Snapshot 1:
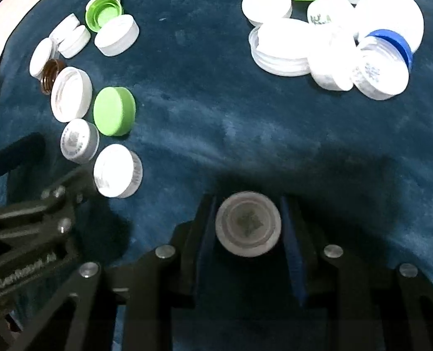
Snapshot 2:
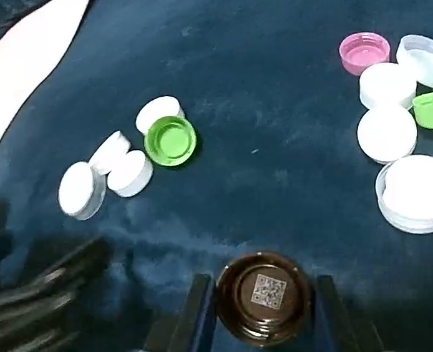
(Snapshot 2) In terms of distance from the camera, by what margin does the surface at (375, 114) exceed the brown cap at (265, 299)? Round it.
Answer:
6cm
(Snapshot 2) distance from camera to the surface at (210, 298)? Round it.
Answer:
11cm
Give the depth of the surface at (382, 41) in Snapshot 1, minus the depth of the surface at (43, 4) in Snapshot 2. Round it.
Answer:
-44cm
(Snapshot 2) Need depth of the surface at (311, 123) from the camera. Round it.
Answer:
21cm
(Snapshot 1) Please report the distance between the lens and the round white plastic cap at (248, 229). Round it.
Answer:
12cm
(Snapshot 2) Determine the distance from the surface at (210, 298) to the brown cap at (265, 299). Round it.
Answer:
2cm
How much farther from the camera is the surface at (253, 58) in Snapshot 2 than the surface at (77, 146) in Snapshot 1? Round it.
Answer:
10cm
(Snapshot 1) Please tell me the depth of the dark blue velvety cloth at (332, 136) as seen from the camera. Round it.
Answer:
12cm
